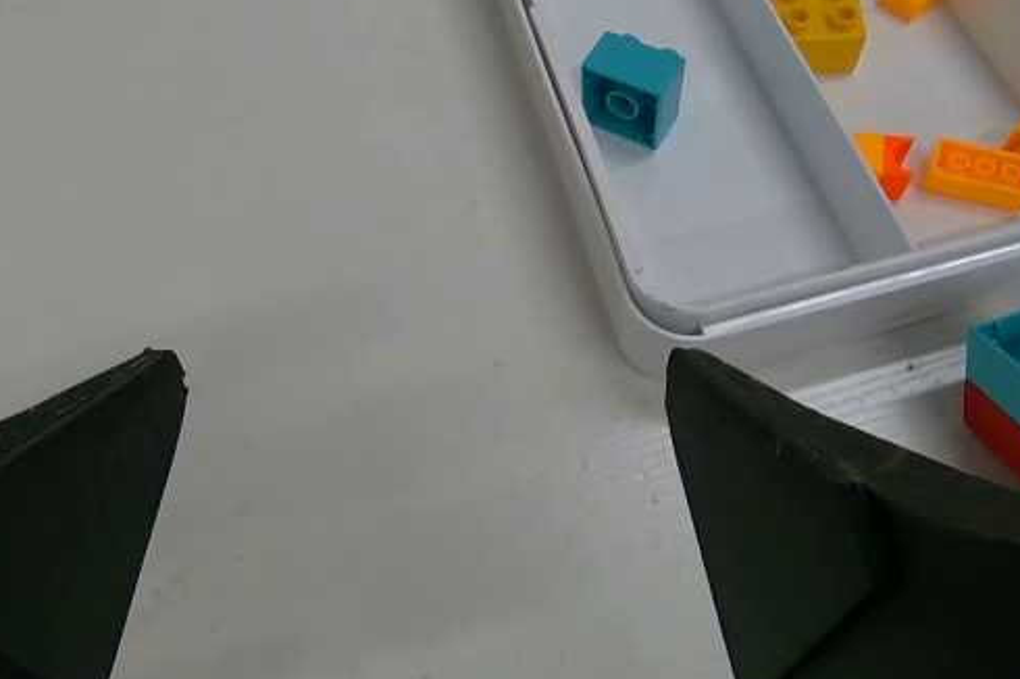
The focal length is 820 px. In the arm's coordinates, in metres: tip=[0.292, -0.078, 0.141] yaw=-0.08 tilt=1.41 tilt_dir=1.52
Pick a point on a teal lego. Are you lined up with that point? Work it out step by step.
Teal lego: pixel (631, 78)
Where the gripper would land, going straight down: (501, 526)
Gap right in the picture: about 0.055 m
Gap up in the picture: about 0.140 m
Picture right, in the arm's axes = (cos(yaw), sin(yaw)) = (cos(-0.08), sin(-0.08)) = (0.997, -0.080)
Picture up, in the arm's axes = (-sin(yaw), cos(yaw)) = (0.080, 0.997)
Move = gap right * picture right + gap up * picture up = 0.055 * (0.997, -0.080) + 0.140 * (0.080, 0.997) = (0.066, 0.135) m
Target = tip + move = (0.292, -0.078) + (0.066, 0.135) = (0.358, 0.057) m
Distance to move = sqrt(0.066^2 + 0.135^2) = 0.150 m
Lined up (within 0.02 m)? 0.150 >= 0.02, so no
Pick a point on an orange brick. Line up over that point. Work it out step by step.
Orange brick: pixel (977, 173)
Where the gripper would land, going straight down: (501, 526)
Gap right in the picture: about 0.165 m
Gap up in the picture: about 0.103 m
Picture right, in the arm's axes = (cos(yaw), sin(yaw)) = (cos(-0.08), sin(-0.08)) = (0.997, -0.080)
Picture up, in the arm's axes = (-sin(yaw), cos(yaw)) = (0.080, 0.997)
Move = gap right * picture right + gap up * picture up = 0.165 * (0.997, -0.080) + 0.103 * (0.080, 0.997) = (0.173, 0.089) m
Target = tip + move = (0.292, -0.078) + (0.173, 0.089) = (0.465, 0.011) m
Distance to move = sqrt(0.173^2 + 0.089^2) = 0.195 m
Lined up to begin with (within 0.02 m)? 0.195 >= 0.02, so no
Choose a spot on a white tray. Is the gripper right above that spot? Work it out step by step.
White tray: pixel (746, 240)
Where the gripper would land, going straight down: (501, 526)
Gap right in the picture: about 0.089 m
Gap up in the picture: about 0.090 m
Picture right, in the arm's axes = (cos(yaw), sin(yaw)) = (cos(-0.08), sin(-0.08)) = (0.997, -0.080)
Picture up, in the arm's axes = (-sin(yaw), cos(yaw)) = (0.080, 0.997)
Move = gap right * picture right + gap up * picture up = 0.089 * (0.997, -0.080) + 0.090 * (0.080, 0.997) = (0.096, 0.083) m
Target = tip + move = (0.292, -0.078) + (0.096, 0.083) = (0.388, 0.005) m
Distance to move = sqrt(0.096^2 + 0.083^2) = 0.127 m
Lined up (within 0.02 m)? 0.127 >= 0.02, so no
